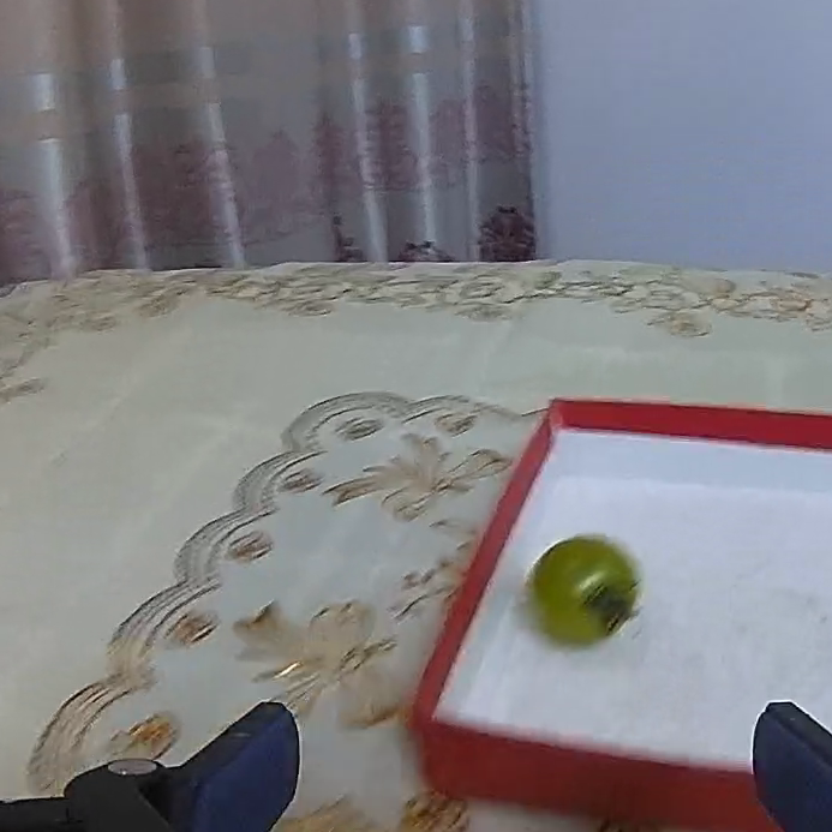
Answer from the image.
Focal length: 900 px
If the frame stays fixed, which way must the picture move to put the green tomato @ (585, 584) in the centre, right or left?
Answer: left
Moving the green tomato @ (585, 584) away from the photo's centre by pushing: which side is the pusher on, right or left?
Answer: left
